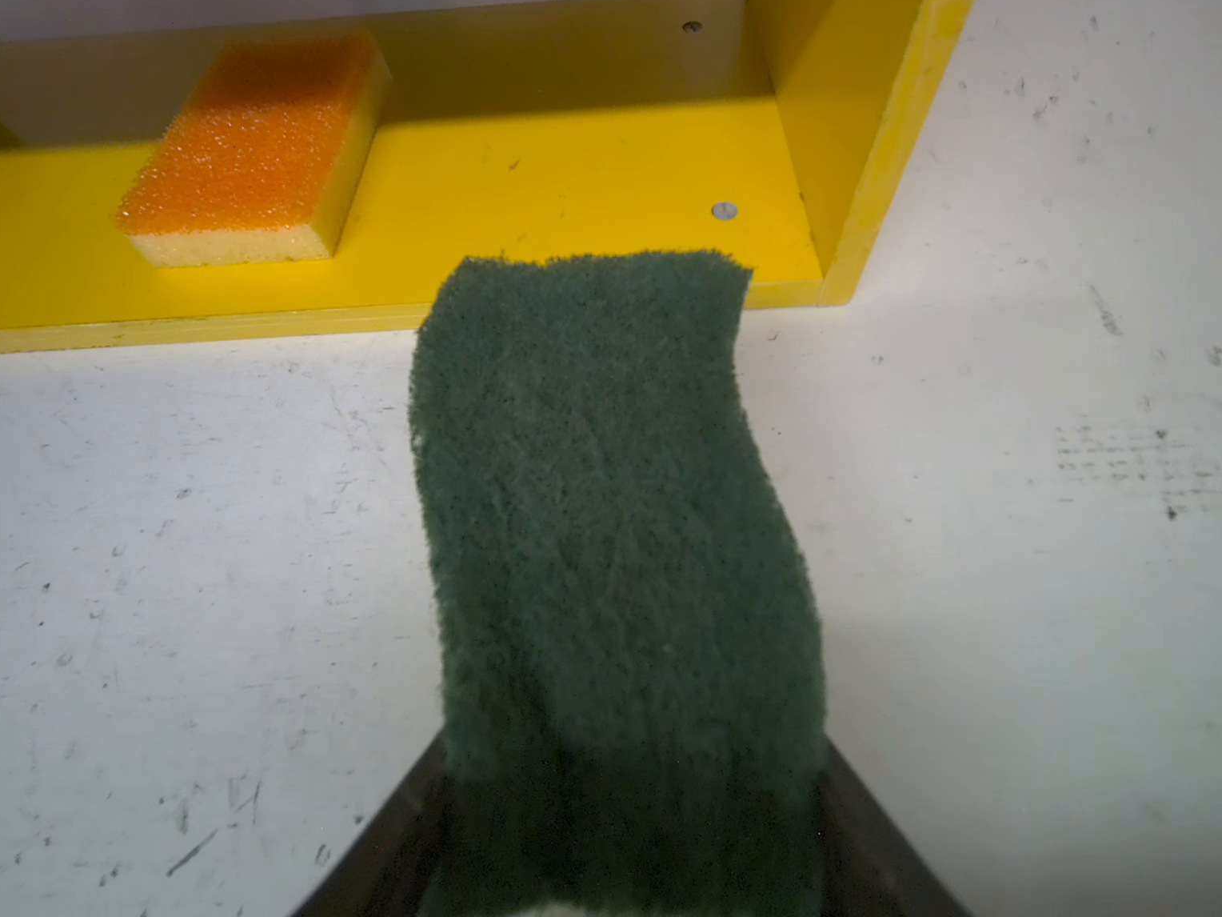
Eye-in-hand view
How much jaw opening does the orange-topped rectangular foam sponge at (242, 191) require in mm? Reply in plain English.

I'd say 79 mm.

